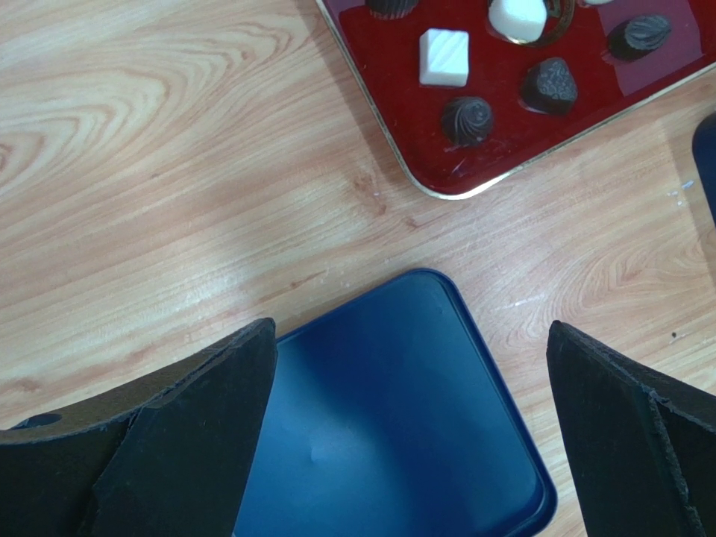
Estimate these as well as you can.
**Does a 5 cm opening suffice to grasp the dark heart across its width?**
yes

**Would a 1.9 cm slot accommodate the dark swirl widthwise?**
no

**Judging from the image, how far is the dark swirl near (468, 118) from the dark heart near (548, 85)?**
The distance is about 5.2 cm.

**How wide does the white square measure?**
It's about 2.7 cm across.

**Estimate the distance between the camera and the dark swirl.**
The camera is 26.9 cm from the dark swirl.

